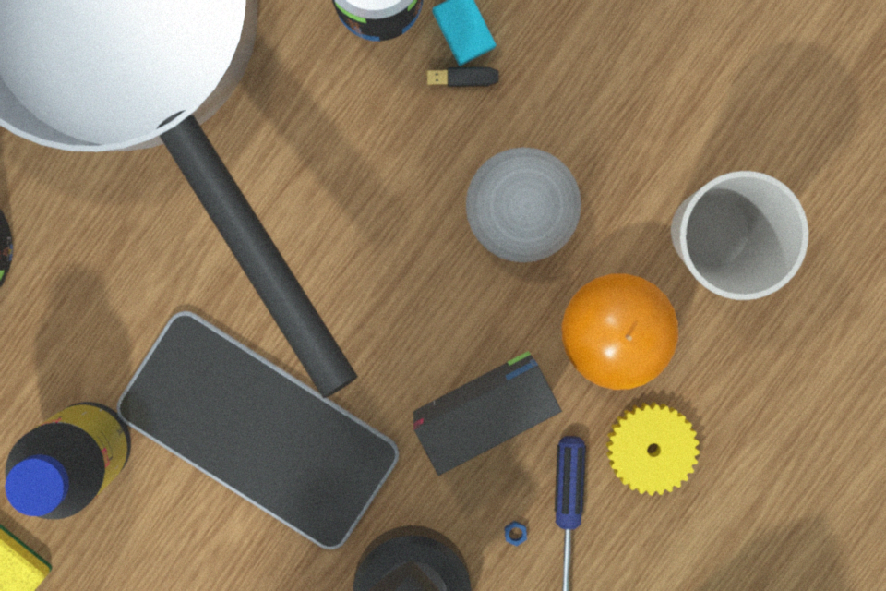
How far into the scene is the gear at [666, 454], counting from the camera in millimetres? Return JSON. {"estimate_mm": 937}
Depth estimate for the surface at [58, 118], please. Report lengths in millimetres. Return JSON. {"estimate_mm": 924}
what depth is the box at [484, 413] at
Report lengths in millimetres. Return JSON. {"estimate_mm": 872}
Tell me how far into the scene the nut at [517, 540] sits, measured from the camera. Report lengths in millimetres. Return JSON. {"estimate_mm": 947}
